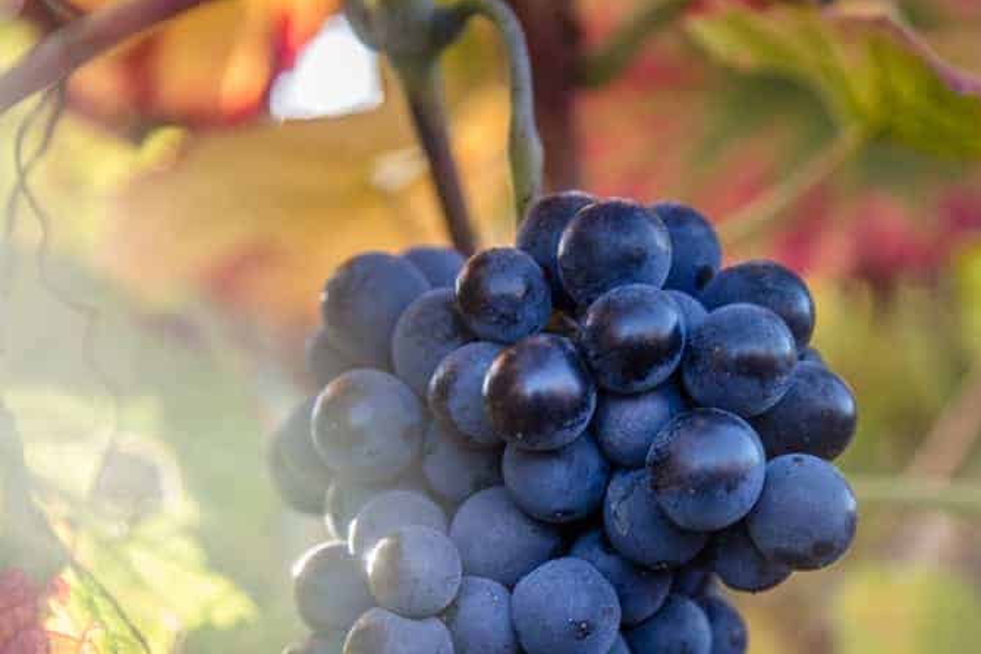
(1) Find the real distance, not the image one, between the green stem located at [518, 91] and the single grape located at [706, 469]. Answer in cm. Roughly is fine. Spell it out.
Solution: six centimetres
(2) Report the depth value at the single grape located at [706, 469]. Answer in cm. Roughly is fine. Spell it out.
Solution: twenty-seven centimetres
